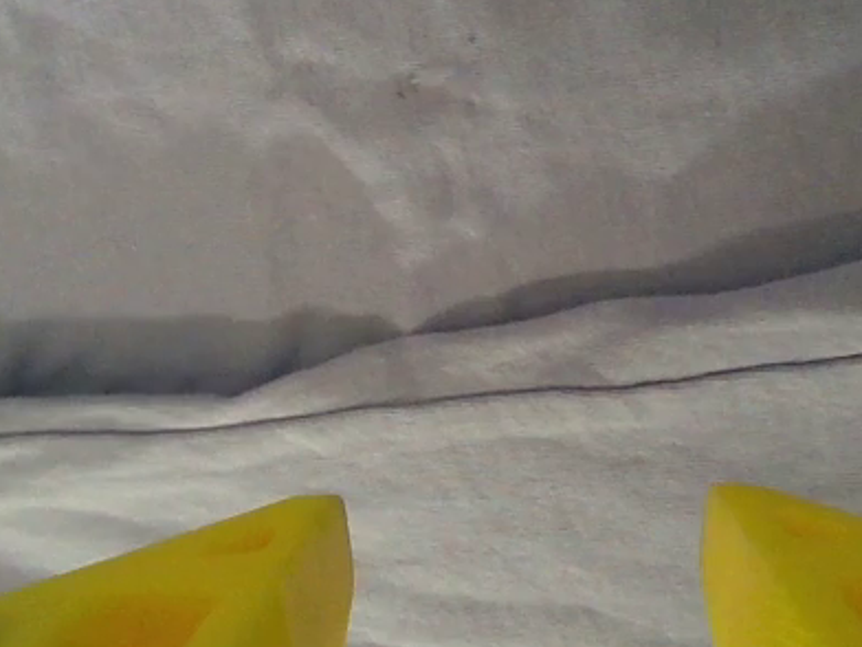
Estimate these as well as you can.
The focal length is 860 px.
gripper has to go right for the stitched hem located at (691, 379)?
Yes
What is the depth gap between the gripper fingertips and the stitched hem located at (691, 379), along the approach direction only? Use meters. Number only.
0.046
